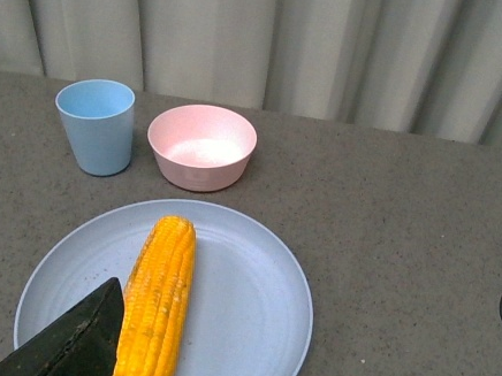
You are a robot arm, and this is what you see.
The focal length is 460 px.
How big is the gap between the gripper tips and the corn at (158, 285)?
10.0 inches
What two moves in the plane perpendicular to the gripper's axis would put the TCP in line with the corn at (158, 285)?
left 3.4 inches, then down 6.3 inches
